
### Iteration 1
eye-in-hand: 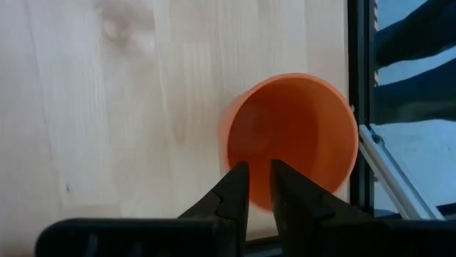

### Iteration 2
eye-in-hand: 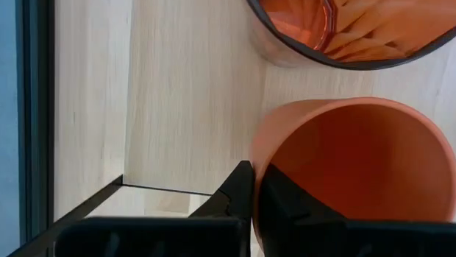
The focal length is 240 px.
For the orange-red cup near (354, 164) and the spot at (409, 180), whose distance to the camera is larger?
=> the orange-red cup near (354, 164)
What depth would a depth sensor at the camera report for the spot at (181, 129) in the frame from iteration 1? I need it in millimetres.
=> 220mm
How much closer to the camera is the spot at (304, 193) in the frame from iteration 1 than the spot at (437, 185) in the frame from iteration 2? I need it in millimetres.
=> 33mm
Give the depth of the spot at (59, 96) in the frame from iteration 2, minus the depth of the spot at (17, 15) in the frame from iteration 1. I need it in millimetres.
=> 61mm
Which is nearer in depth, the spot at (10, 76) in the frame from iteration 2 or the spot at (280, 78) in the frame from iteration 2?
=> the spot at (280, 78) in the frame from iteration 2
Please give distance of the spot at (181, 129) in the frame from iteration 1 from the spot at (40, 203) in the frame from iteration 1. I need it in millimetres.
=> 133mm
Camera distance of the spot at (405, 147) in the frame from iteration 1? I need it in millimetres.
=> 277mm
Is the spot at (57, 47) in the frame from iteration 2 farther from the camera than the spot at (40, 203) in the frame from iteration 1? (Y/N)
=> Y
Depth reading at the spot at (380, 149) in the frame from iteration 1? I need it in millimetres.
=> 229mm
